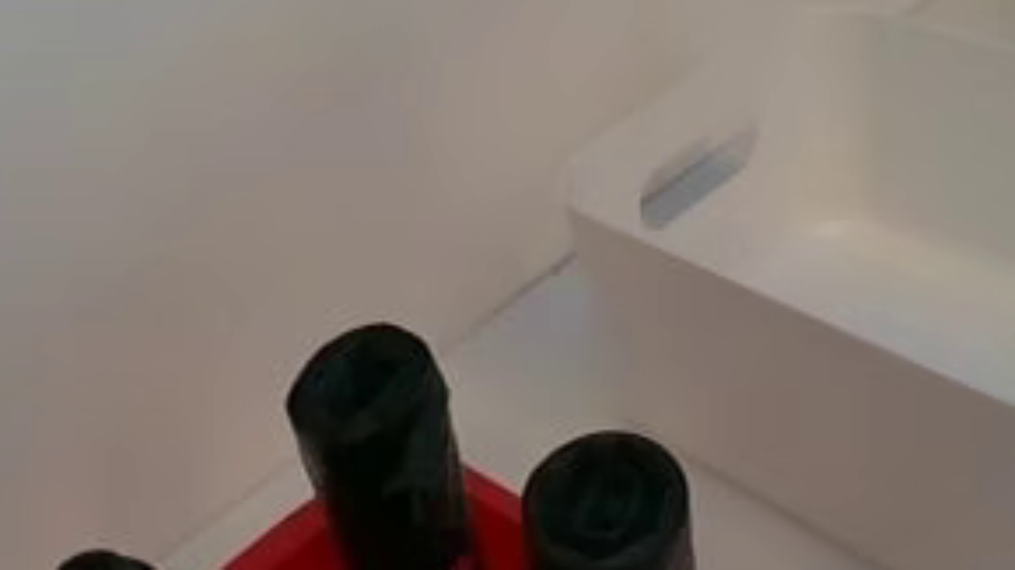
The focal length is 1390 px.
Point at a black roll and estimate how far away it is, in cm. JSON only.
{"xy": [603, 501], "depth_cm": 33.5}
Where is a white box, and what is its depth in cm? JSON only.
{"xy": [929, 267], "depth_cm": 63.6}
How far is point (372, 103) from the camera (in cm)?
55.0
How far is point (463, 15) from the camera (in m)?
0.570
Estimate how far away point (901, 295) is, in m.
0.625
